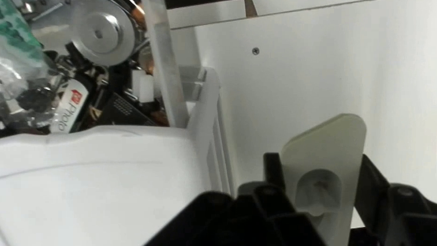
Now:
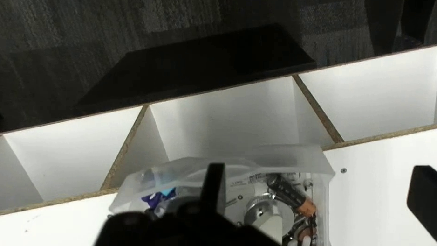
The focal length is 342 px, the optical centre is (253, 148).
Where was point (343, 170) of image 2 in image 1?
[255, 51]
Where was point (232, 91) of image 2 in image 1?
[179, 12]
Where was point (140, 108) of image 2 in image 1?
hidden
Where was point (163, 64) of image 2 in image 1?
hidden
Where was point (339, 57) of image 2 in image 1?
hidden
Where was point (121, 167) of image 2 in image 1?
hidden
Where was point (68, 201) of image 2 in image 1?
out of view
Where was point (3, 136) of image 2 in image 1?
out of view
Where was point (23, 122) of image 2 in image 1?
out of view
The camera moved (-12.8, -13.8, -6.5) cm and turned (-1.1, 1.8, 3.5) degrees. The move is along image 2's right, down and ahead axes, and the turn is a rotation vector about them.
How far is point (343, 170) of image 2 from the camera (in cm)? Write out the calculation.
Match in image 1: (255, 51)
Lens distortion: small
Corrected for the turn = (255, 51) rotated by (1.1, -1.8, -3.5) degrees = (238, 44)
Shift in y = 44 - 170 = -126 px
Pixels from centre = 44 - 148 = -104 px
Depth = (focal length * move down - pixels from centre * move ahead) / shift = (342 * (-13.8) - (-104) * (-6.5)) / (-126) = (-4719.6 - 676) / (-126) = -5395.6 / (-126) = 42.8 cm
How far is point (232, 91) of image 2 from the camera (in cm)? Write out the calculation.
Match in image 1: (179, 12)
Lens distortion: small
Corrected for the turn = (179, 12) rotated by (1.1, -1.8, -3.5) degrees = (159, 8)
Shift in y = 8 - 91 = -83 px
Pixels from centre = 8 - 148 = -140 px
Depth = (focal length * move down - pixels from centre * move ahead) / shift = (342 * (-13.8) - (-140) * (-6.5)) / (-83) = (-4719.6 - 910) / (-83) = -5629.6 / (-83) = 67.8 cm
